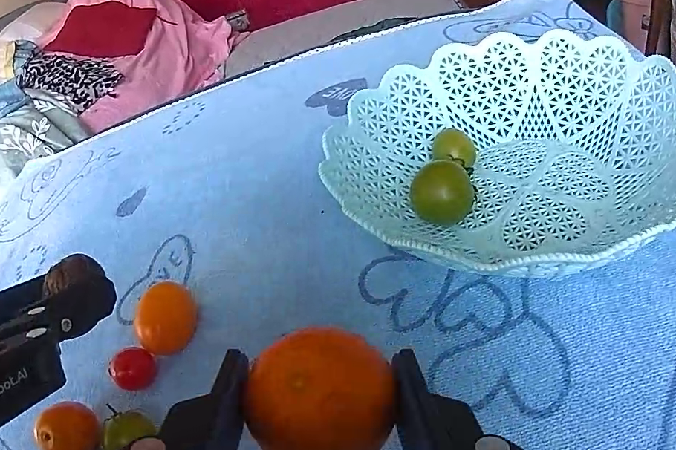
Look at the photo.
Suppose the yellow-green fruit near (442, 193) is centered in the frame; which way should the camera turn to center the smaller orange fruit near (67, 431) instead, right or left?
Left
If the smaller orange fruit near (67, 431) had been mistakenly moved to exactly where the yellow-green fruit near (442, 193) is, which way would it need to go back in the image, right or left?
Left
